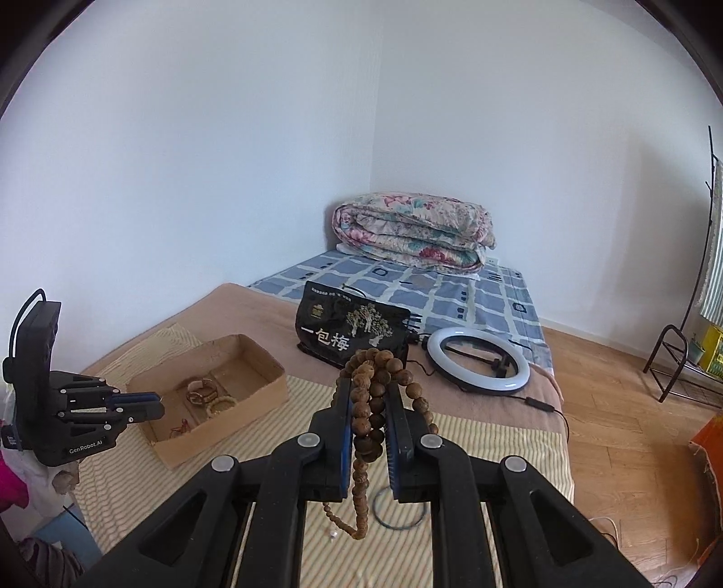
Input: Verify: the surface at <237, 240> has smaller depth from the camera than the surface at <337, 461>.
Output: Nope.
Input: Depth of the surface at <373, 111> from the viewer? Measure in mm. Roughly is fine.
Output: Around 1367 mm.
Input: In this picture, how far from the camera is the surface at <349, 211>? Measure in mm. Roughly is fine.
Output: Around 1224 mm.
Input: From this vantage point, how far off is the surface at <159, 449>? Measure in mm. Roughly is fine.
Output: Around 261 mm.
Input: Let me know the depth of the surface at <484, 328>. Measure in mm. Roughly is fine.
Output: Around 779 mm.
